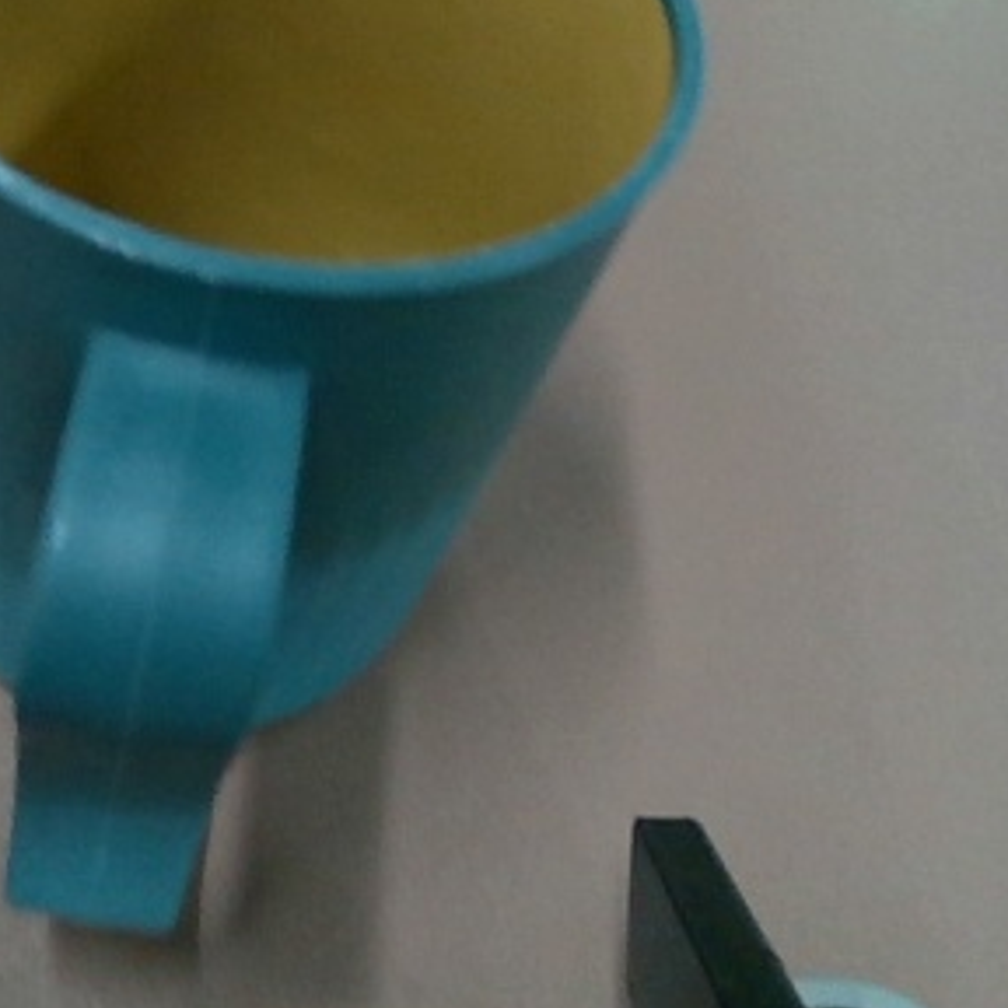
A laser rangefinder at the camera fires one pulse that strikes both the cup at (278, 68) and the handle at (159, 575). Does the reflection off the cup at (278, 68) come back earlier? No.
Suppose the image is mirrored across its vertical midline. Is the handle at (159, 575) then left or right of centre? Right.
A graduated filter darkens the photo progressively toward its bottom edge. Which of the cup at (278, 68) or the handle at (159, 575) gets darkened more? The handle.
